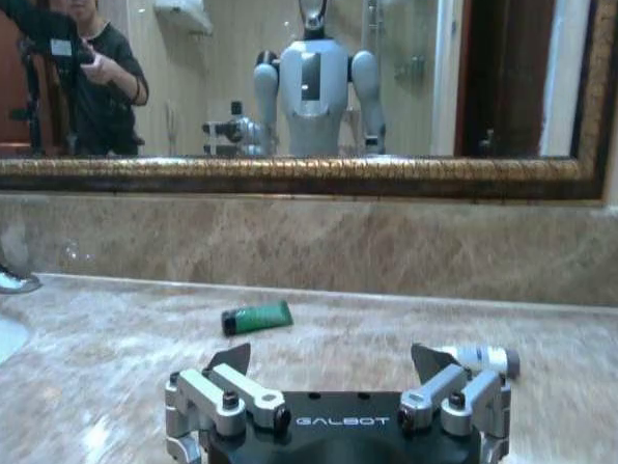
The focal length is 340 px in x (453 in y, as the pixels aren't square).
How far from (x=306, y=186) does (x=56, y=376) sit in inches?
15.45

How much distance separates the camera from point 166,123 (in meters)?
2.50

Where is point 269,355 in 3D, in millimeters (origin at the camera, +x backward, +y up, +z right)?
(-428, -118, -51)

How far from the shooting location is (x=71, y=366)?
16.23 inches

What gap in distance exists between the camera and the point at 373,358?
1.383ft

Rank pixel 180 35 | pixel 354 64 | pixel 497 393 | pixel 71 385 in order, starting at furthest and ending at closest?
pixel 180 35, pixel 354 64, pixel 71 385, pixel 497 393

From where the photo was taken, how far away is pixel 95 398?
36.1 centimetres

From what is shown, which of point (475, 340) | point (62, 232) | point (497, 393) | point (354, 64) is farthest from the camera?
point (354, 64)

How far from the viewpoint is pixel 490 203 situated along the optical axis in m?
0.53

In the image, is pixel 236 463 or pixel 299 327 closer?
pixel 236 463

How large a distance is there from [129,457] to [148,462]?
2.0cm

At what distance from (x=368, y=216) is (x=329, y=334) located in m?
0.17

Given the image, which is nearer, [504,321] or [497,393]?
[497,393]

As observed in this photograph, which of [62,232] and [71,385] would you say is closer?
[71,385]

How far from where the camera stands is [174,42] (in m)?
2.60

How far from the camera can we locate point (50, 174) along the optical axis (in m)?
0.66

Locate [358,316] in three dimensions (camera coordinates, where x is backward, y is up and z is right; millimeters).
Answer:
(-520, -98, 77)

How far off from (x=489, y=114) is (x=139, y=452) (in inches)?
66.22

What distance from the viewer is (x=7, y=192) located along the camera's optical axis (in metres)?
0.70

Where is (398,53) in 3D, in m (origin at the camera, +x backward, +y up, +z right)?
(-2.856, 1.125, 0.758)

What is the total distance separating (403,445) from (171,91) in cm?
281.1

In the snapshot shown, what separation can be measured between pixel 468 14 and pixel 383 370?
1.55 meters

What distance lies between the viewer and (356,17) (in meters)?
2.87
